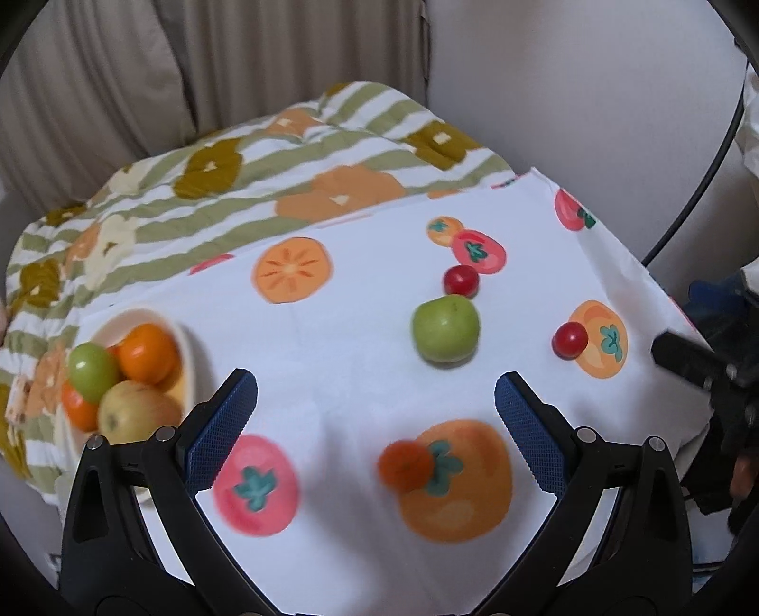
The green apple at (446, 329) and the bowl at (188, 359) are 20.0 centimeters apart.
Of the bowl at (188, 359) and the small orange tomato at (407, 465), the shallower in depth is the small orange tomato.
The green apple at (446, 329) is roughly 5.2 centimeters across.
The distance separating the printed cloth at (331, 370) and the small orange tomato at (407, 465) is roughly 9.8 centimeters.
